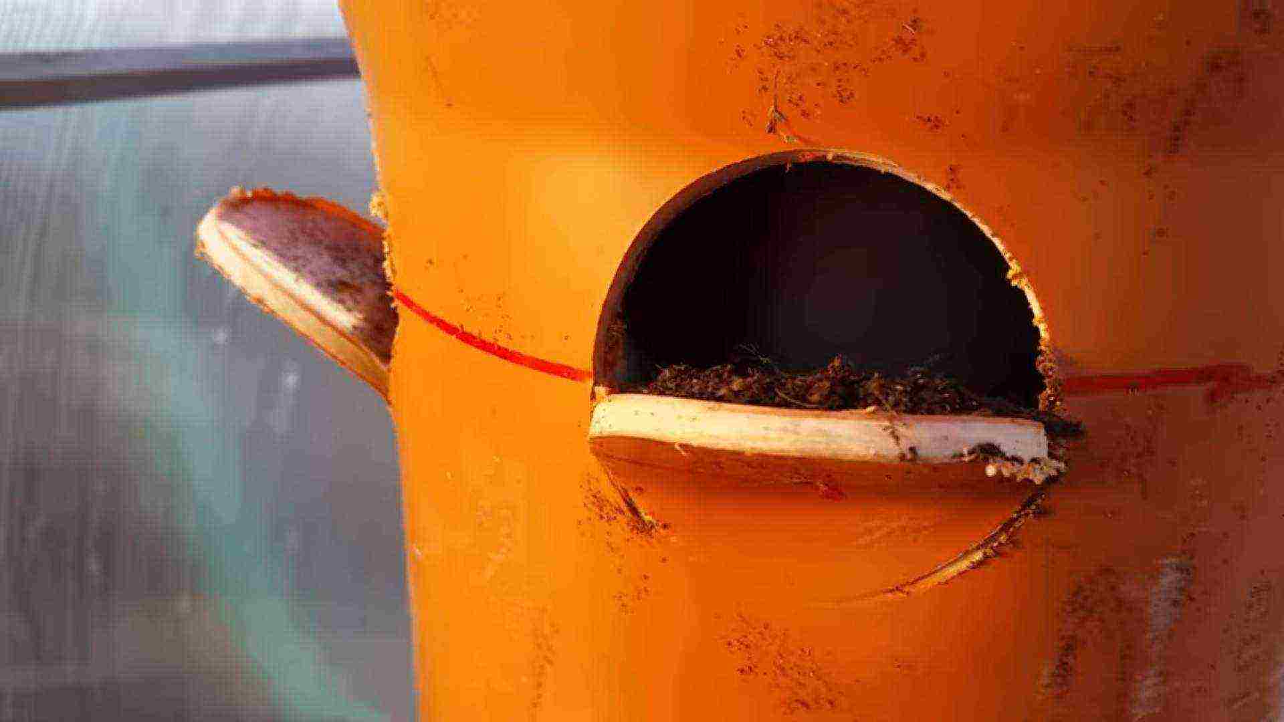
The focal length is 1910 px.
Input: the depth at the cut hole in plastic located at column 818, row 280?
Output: Roughly 21 cm from the viewpoint.
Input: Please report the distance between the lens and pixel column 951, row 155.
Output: 19 cm or so.
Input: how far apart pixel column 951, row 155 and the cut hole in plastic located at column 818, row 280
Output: They're about 3 cm apart.
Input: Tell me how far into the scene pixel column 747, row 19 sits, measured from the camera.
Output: 19 cm, roughly.
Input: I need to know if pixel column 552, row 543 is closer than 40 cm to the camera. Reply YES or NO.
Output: YES
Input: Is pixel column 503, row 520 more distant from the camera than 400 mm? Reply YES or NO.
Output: NO
